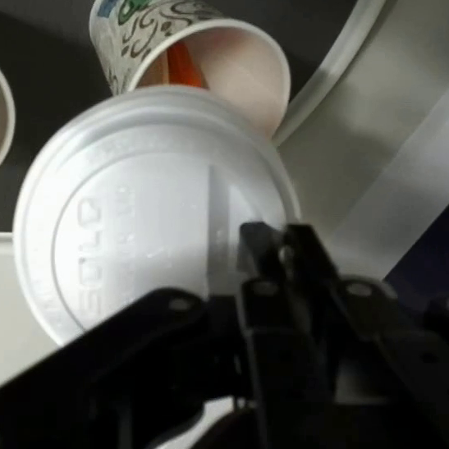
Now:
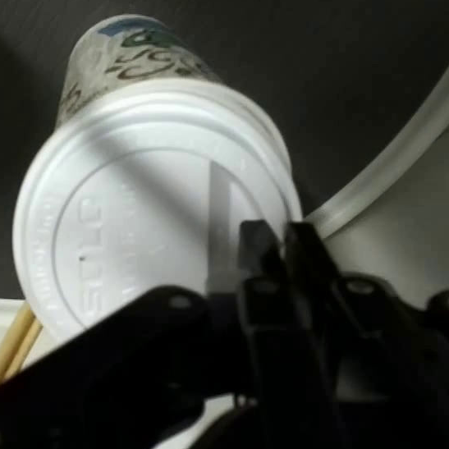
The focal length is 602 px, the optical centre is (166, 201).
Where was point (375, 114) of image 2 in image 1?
out of view
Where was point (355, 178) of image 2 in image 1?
[341, 32]
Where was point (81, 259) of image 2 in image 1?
moved
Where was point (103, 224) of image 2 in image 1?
moved
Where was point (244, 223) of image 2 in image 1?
moved
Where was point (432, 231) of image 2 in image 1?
[412, 52]
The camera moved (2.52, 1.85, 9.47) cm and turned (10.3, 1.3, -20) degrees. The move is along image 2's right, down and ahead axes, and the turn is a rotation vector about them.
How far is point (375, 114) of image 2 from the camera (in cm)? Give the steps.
In image 1: out of view, so can't triangulate
Estimated depth ≈ 33.2 cm
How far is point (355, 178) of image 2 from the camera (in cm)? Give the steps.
In image 1: (341, 32)
Lens distortion: small
With the camera's turn undone = (341, 32) rotated by (-10.3, -1.3, 20) degrees = (350, 208)
Shift in y = 208 − 178 = 30 px
Pixels from centre = 208 − 201 = 7 px
Depth = (focal length × move down − pixels from centre × move ahead) ÷ shift = (602 × 1.85 − 7 × 9.47) ÷ 30 = (1113.7 − 66.29) ÷ 30 = 1047.41 ÷ 30 = 34.9 cm
